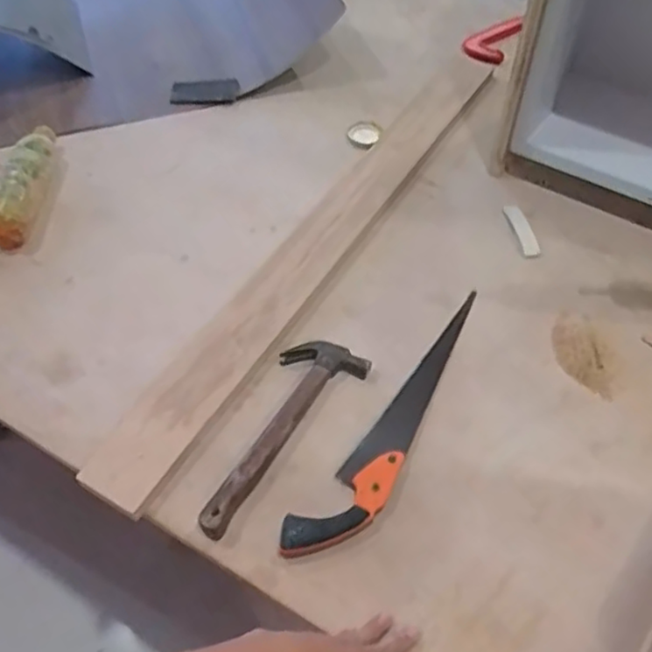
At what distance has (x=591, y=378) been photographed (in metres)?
0.767

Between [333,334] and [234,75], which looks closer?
[333,334]

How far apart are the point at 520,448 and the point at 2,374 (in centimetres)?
59.8

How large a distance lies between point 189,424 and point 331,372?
0.171 m

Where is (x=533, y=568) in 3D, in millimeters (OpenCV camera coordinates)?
(199, 233, 626)

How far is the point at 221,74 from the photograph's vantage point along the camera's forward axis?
111.4 centimetres

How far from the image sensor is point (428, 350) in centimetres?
79.2

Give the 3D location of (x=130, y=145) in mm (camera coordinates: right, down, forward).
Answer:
(-314, -289, 1064)

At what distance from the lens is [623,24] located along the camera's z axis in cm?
89.1

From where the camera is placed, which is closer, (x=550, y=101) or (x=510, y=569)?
(x=510, y=569)

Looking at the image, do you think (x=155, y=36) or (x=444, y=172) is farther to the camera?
(x=155, y=36)

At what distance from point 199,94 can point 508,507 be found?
0.839 m

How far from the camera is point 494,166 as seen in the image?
979 millimetres

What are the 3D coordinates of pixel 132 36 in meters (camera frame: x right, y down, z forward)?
(-0.321, -0.480, 1.103)

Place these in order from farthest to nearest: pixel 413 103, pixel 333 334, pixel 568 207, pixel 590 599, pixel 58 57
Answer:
pixel 58 57 > pixel 413 103 > pixel 568 207 > pixel 333 334 > pixel 590 599

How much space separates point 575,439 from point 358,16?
84.4 centimetres

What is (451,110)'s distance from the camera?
41.62 inches

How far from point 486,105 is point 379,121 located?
0.173 m

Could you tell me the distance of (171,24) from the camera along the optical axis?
1.088 meters

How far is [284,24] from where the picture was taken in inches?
43.70

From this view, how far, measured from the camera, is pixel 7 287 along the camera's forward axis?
2.851 feet

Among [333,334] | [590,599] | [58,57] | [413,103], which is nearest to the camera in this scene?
[590,599]

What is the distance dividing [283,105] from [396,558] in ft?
2.512
